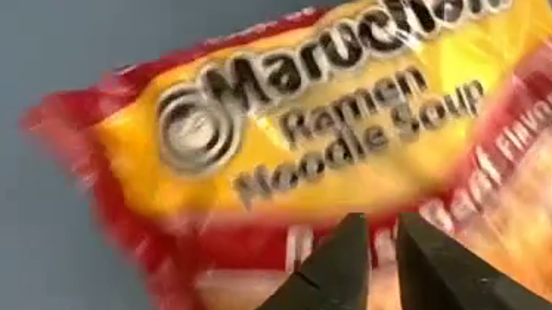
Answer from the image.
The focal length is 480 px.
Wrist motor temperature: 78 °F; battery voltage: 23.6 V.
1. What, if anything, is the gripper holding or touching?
The gripper's fingers are in front of the noodle soup packet, but it is not clear whether they are touching it.
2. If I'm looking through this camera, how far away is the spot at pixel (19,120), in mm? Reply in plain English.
The image puts the spot at pixel (19,120) at a depth of 169 millimetres.
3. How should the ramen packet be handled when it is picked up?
Grip gently to avoid crushing the noodles.
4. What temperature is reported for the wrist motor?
The reported wrist motor temperature is 78 °F.
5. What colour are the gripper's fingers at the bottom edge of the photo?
The gripper's fingers are black.
